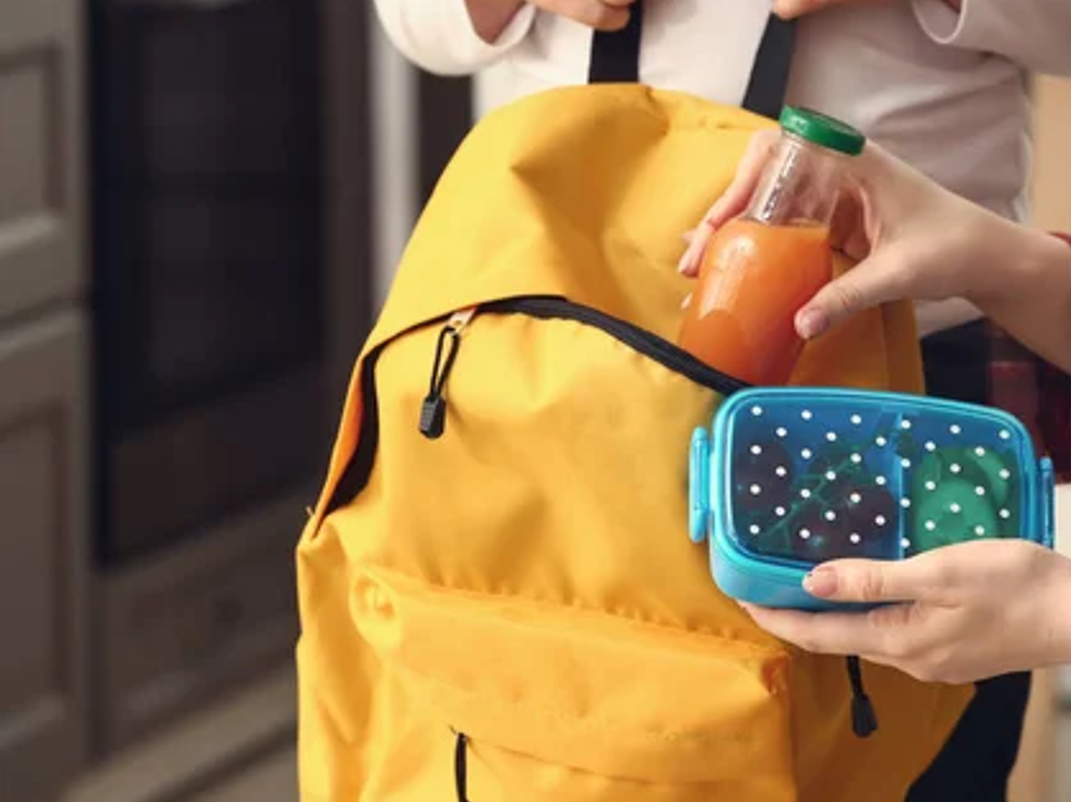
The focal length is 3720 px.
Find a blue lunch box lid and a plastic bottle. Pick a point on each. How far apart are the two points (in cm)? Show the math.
Blue lunch box lid: pixel (857, 482), depth ≈ 164.9 cm
Plastic bottle: pixel (772, 254), depth ≈ 170.8 cm
Difference in the image plane ≈ 10.9 cm
Depth difference = 170.8 - 164.9 = 5.9 cm
Distance = √(difference in the image plane² + depth difference²) = √(10.9² + 5.9²) = 12.4 cm
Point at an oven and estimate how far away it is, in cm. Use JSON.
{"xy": [211, 219], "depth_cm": 333.5}
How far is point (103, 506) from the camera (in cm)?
320.8
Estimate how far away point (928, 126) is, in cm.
190.9
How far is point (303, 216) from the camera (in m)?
3.499
